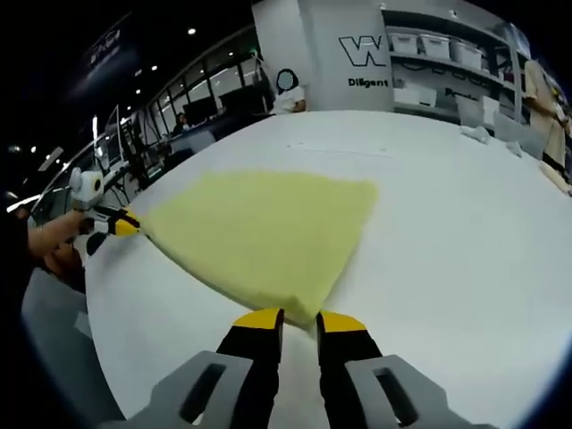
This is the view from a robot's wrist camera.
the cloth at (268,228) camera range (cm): 21.4
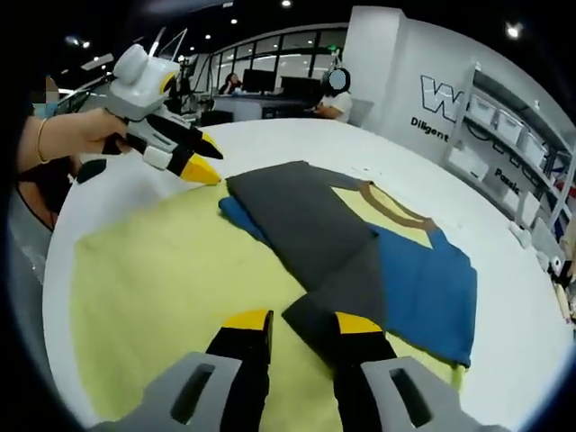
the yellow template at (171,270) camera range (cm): 12.8
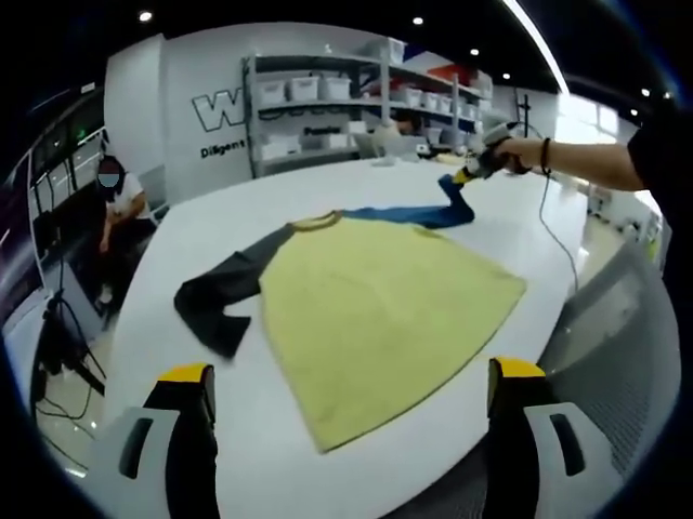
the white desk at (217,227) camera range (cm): 53.8
